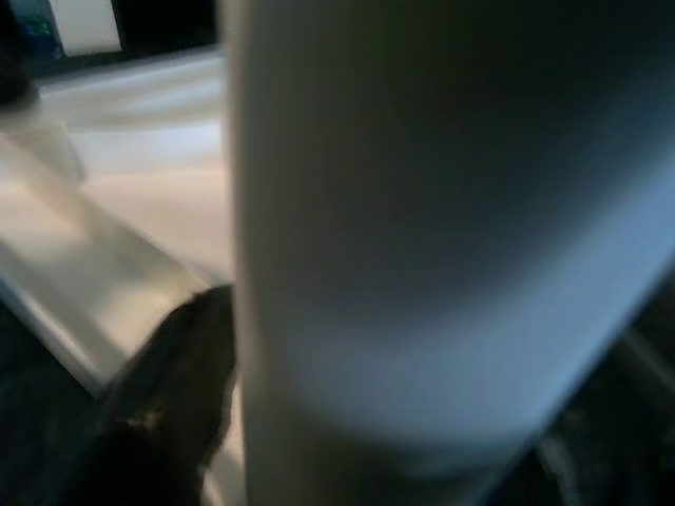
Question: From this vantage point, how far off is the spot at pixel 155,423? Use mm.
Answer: 63 mm.

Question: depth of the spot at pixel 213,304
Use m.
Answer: 0.066 m.

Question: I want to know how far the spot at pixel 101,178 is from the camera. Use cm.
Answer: 25.4 cm.

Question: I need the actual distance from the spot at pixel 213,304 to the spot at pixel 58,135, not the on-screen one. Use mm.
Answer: 263 mm.

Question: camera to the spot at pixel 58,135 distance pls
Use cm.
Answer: 26.4 cm.

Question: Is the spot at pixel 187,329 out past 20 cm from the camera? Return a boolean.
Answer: False

